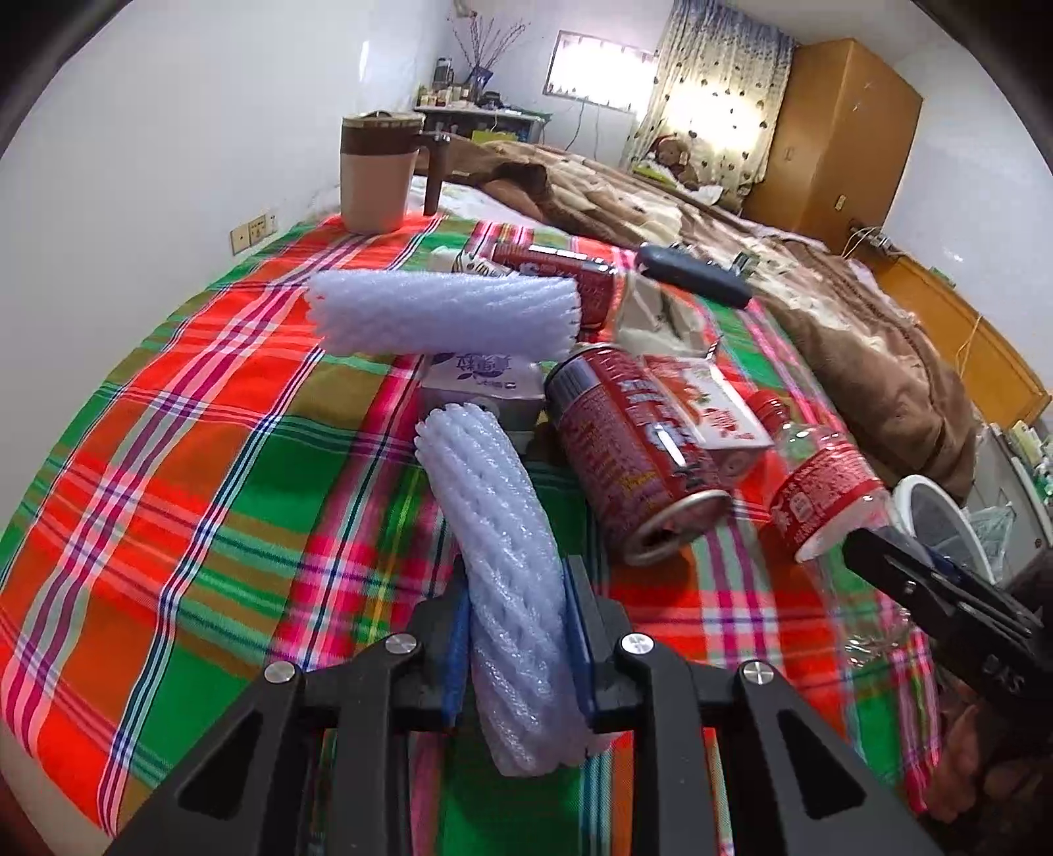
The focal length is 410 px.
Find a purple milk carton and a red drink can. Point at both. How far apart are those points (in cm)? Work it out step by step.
Purple milk carton: pixel (480, 382), depth ≈ 15.7 cm
Red drink can: pixel (626, 454), depth ≈ 13.9 cm
Difference across the image ≈ 6.0 cm
Depth difference = 15.7 - 13.9 = 1.8 cm
Straight-line distance = √(difference across the image² + depth difference²) = √(6.0² + 1.8²) = 6.3 cm
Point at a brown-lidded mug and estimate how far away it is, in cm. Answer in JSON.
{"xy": [375, 174], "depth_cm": 30.3}
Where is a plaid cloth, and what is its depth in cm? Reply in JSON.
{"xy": [198, 475], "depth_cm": 13.9}
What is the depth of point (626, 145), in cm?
189.2
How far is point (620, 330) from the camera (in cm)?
20.4
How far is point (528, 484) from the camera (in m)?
0.118
